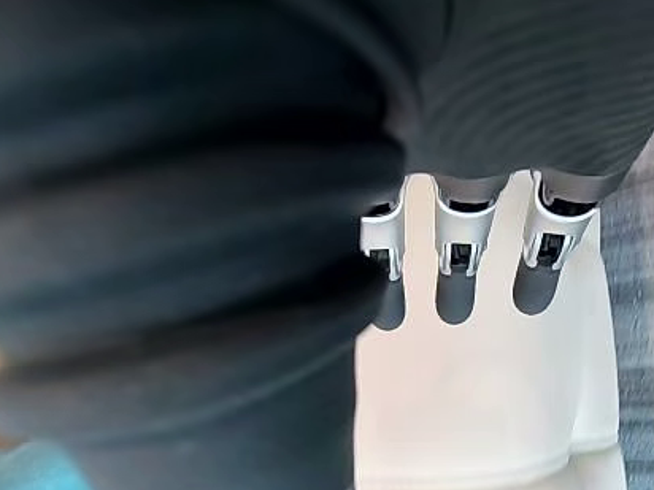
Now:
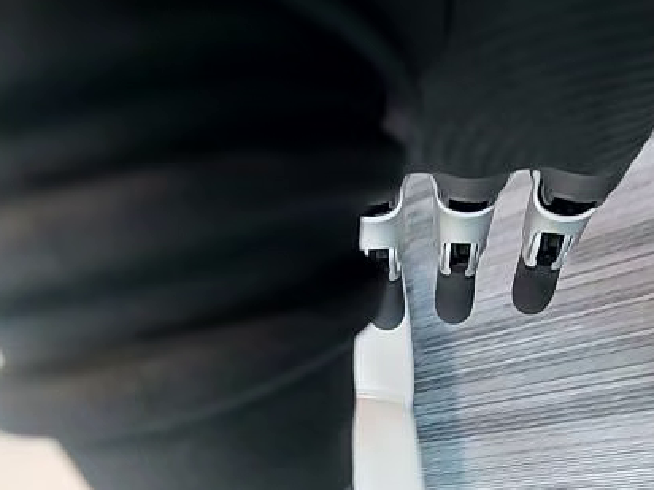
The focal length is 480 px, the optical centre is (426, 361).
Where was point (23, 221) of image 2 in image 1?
on the gripper
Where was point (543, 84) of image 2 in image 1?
on the gripper
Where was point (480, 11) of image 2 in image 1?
on the gripper
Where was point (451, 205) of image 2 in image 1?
on the gripper
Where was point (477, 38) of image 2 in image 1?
on the gripper
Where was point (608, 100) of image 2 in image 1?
on the gripper
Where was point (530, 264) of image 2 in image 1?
on the gripper
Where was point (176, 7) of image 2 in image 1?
on the gripper
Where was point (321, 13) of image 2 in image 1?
on the gripper
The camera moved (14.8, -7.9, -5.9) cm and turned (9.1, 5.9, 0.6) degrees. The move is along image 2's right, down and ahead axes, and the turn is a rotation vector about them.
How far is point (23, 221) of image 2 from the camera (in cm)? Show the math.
In image 1: it moves with the camera, so can't triangulate
Estimated depth ≈ 4.3 cm
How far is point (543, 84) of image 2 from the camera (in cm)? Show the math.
In image 1: it moves with the camera, so can't triangulate
Estimated depth ≈ 6.8 cm
